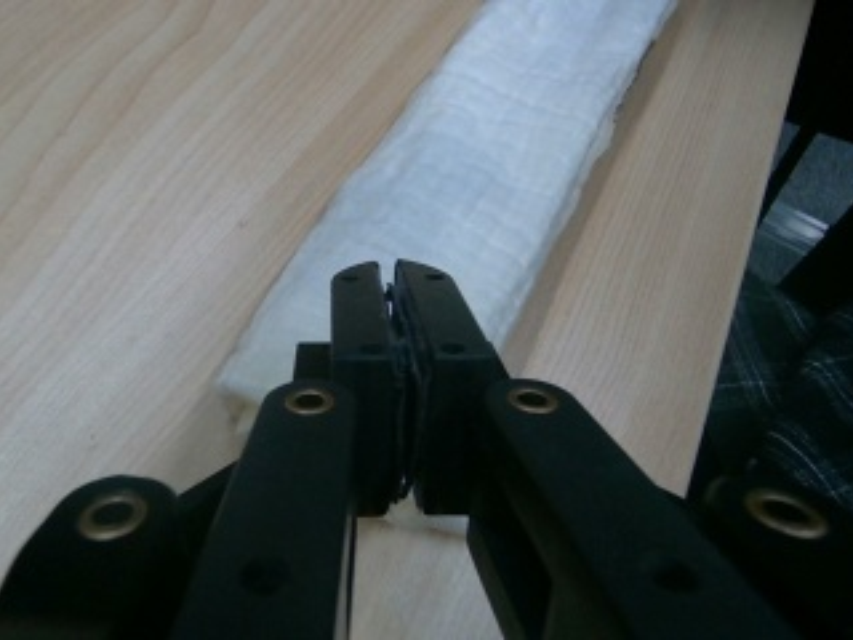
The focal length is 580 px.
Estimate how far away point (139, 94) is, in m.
0.214
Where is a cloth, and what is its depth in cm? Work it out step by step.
Location: (457, 198)
Edge pixels: (376, 153), (537, 266)
Size in the image = √((537 − 376)² + (266 − 153)²) = 197 px
Actual size ≈ 7.0 cm
Depth = focal length × actual size / size in the image = 580 × 7.0 / 197 = 20.6 cm
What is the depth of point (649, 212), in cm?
21.3
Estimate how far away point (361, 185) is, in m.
0.201
